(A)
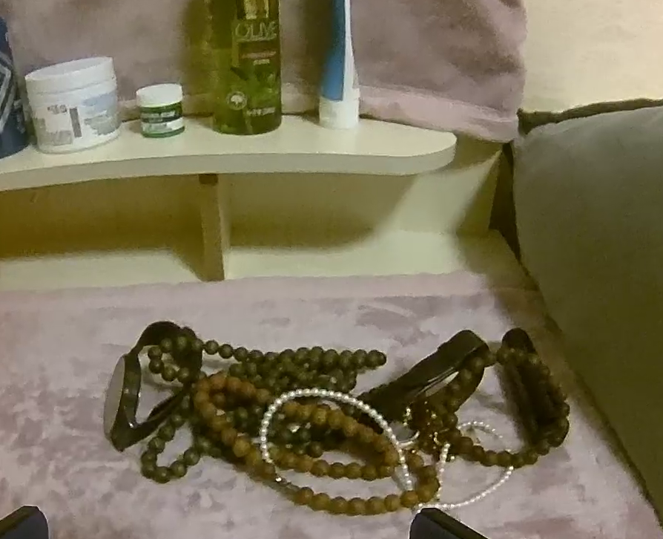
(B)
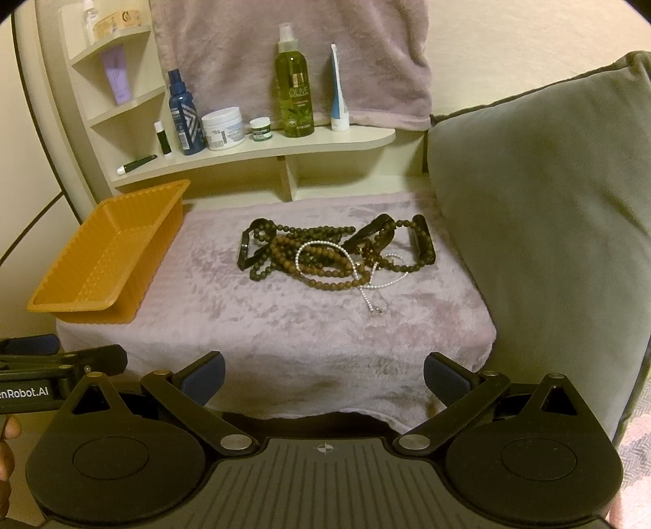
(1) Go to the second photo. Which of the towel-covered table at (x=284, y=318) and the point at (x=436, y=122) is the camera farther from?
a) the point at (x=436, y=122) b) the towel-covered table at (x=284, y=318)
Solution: a) the point at (x=436, y=122)
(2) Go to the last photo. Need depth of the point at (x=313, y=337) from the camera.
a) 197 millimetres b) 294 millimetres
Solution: b) 294 millimetres
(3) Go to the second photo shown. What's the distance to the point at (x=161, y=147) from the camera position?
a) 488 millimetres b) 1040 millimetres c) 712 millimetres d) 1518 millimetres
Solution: a) 488 millimetres
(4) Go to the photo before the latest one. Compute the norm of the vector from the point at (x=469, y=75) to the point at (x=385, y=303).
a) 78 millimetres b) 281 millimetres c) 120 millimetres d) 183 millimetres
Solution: d) 183 millimetres
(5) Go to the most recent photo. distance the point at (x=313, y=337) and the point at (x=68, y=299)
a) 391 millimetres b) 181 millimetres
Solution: a) 391 millimetres
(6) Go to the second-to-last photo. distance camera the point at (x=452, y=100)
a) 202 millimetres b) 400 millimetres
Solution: b) 400 millimetres
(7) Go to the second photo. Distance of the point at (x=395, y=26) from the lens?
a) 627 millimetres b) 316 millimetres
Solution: b) 316 millimetres
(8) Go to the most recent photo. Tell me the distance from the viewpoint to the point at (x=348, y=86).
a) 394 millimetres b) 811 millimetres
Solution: a) 394 millimetres
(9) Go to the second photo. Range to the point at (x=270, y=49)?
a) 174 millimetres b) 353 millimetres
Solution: b) 353 millimetres
